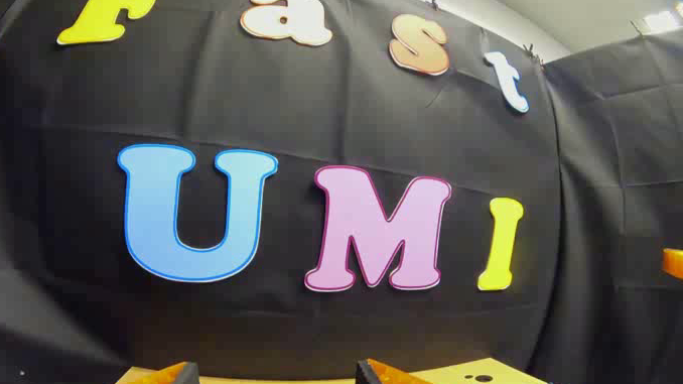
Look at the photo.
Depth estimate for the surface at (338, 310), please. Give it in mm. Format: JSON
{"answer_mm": 805}
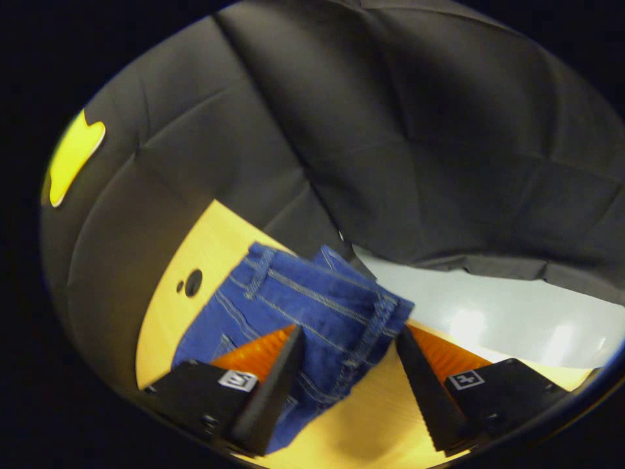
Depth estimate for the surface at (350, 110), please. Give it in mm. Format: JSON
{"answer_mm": 311}
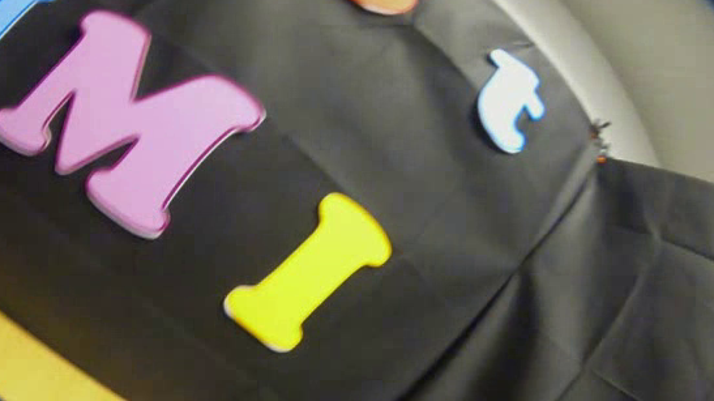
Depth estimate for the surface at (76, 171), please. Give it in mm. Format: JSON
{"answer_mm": 524}
